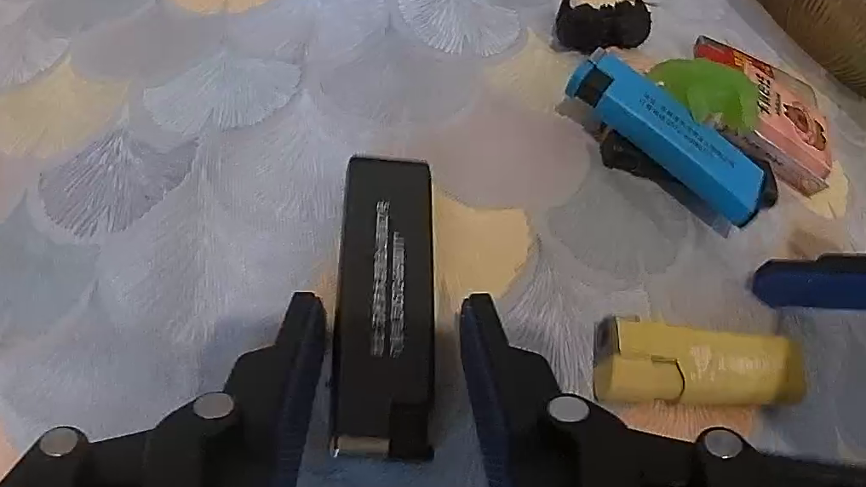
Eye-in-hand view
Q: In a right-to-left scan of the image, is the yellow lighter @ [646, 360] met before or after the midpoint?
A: before
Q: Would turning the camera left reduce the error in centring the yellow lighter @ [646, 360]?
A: no
